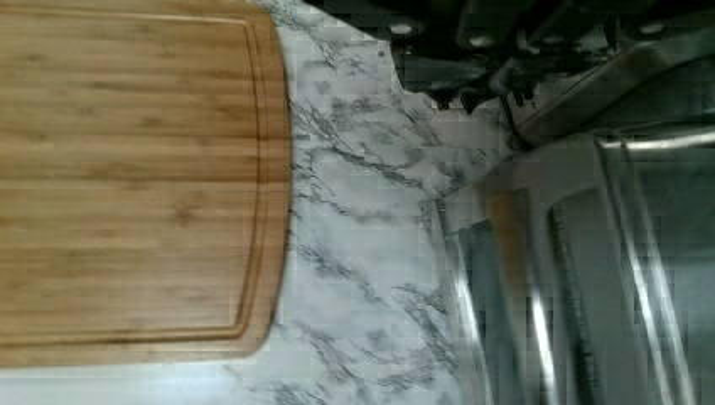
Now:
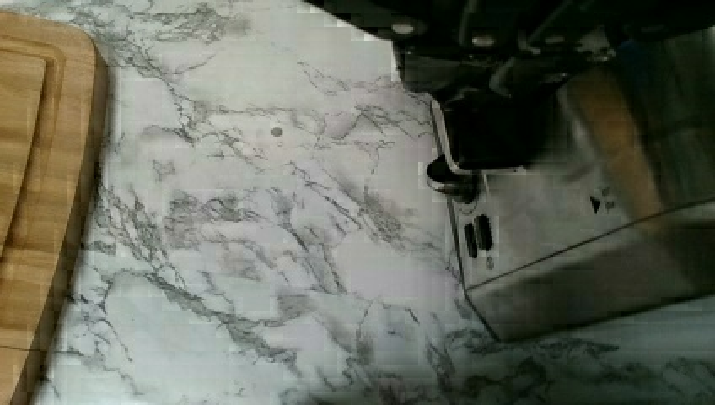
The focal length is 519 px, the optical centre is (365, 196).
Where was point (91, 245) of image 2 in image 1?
[294, 136]
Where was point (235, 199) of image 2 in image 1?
[367, 99]
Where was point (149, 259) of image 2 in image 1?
[329, 139]
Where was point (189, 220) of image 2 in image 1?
[345, 114]
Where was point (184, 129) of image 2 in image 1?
[327, 60]
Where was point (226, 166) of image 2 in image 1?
[357, 79]
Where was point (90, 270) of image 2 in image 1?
[298, 150]
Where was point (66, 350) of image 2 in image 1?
[299, 194]
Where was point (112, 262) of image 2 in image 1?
[308, 144]
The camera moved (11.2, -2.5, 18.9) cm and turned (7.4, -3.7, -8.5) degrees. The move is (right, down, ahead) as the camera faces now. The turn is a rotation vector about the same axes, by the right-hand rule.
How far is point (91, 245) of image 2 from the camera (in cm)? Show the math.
Match in image 1: (294, 136)
Lens distortion: small
With the camera's turn undone = (294, 136) rotated by (-7.4, 3.7, 8.5) degrees = (333, 196)
Disparity in x = 333 − 91 = 242 px
Pixels from centre = 333 − 365 = -32 px
Depth = (focal length × move right − pixels from centre × move ahead) ÷ disparity = (519 × 11.2 − (-32) × 18.9) ÷ 242 = (5812.8 − (-604.8)) ÷ 242 = 6417.6 ÷ 242 = 26.5 cm
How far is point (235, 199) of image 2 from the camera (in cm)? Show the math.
Match in image 1: (367, 99)
Lens distortion: small
With the camera's turn undone = (367, 99) rotated by (-7.4, 3.7, 8.5) degrees = (409, 171)
Disparity in x = 409 − 235 = 174 px
Pixels from centre = 409 − 365 = 44 px
Depth = (focal length × move right − pixels from centre × move ahead) ÷ disparity = (519 × 11.2 − 44 × 18.9) ÷ 174 = (5812.8 − 831.6) ÷ 174 = 4981.2 ÷ 174 = 28.6 cm
